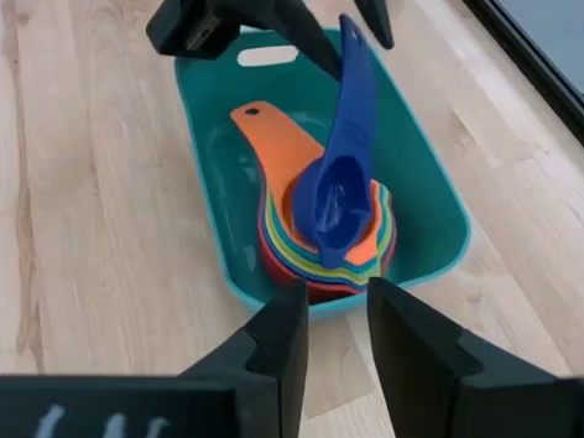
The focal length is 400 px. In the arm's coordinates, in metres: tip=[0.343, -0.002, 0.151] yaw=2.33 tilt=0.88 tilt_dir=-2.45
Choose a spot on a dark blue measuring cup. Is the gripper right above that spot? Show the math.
Dark blue measuring cup: at (333, 204)
Spot straight below the gripper: (293, 380)
Error right in the picture: about 0.014 m
Error up in the picture: about 0.077 m
Picture right, in the arm's axes = (cos(yaw), sin(yaw)) = (cos(2.33), sin(2.33)) = (-0.688, 0.725)
Picture up, in the arm's axes = (-sin(yaw), cos(yaw)) = (-0.725, -0.688)
Move = error right * picture right + error up * picture up = 0.014 * (-0.688, 0.725) + 0.077 * (-0.725, -0.688) = (-0.065, -0.043) m
New position = tip + move = (0.343, -0.002) + (-0.065, -0.043) = (0.278, -0.045) m
Distance to move = sqrt((-0.065)^2 + (-0.043)^2) = 0.078 m
Lined up (within 0.02 m)? 0.078 >= 0.02, so no
